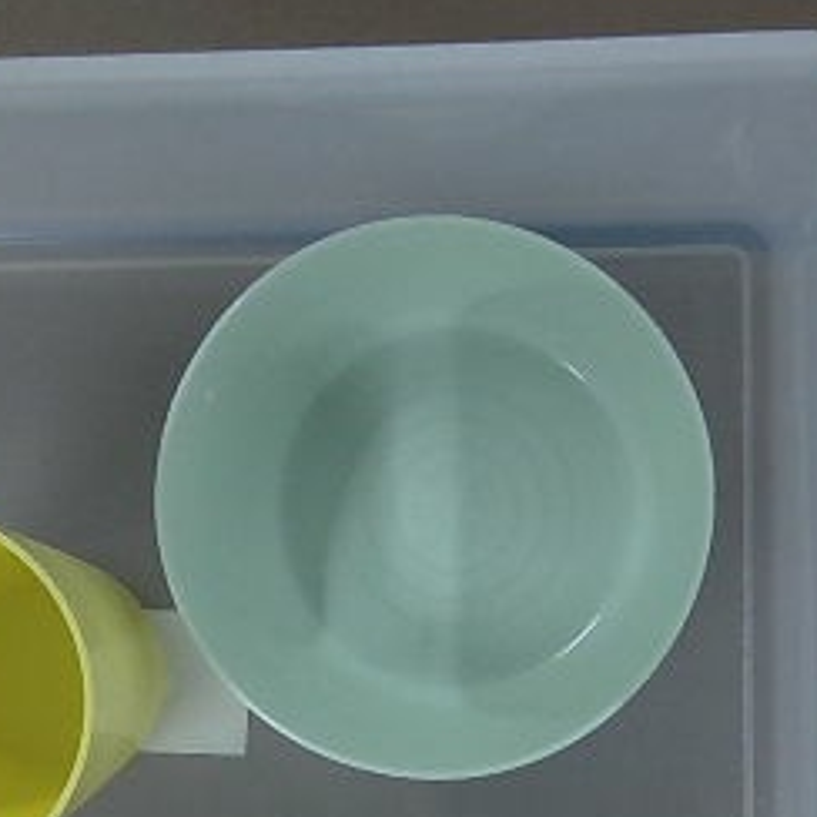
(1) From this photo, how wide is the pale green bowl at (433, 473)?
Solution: About 12 centimeters, judging by the image.
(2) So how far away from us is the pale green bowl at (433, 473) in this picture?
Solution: 37 centimeters.
